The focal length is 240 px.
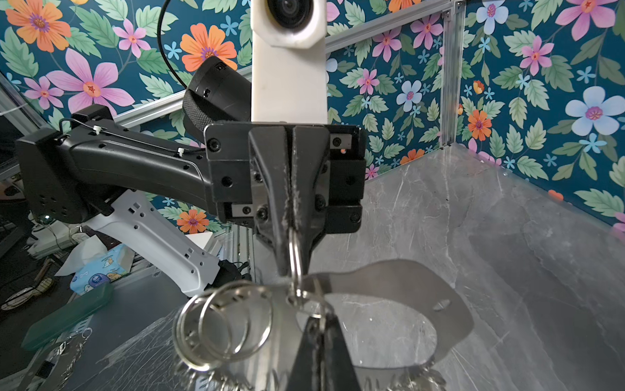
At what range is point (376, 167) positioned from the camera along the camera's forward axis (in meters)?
0.827

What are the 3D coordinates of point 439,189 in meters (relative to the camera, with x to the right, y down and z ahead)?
(0.350, -0.016, 0.641)

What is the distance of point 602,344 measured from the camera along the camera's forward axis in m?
0.326

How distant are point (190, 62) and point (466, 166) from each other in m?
0.768

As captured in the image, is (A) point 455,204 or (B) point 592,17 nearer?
(B) point 592,17

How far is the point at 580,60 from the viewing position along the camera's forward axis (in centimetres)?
41.3

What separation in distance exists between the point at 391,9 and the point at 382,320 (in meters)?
0.685

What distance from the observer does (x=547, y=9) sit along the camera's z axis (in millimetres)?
431

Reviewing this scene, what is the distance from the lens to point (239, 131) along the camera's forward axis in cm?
13.8

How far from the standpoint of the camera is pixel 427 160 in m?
0.746

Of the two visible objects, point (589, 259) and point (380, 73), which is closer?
point (589, 259)

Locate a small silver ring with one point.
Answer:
[295, 252]

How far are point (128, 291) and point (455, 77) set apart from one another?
44.20 inches

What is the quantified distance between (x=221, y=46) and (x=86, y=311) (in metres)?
0.747

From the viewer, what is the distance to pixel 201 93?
0.664ft

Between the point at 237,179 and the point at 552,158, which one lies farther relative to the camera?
the point at 552,158

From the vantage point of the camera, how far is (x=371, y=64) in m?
0.649

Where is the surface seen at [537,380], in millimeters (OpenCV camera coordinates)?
(316, 244, 324)
